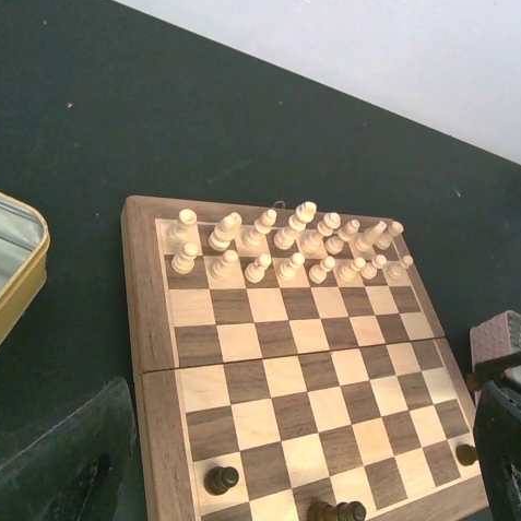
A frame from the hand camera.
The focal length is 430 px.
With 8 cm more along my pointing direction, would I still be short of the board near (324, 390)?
yes
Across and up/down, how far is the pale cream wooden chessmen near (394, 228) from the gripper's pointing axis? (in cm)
8.6 cm to the right / 8.3 cm down
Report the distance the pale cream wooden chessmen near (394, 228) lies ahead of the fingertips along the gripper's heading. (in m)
approximately 0.327 m
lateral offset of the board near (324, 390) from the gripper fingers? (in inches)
0.5 in to the right
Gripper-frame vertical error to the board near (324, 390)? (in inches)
6.2 in down
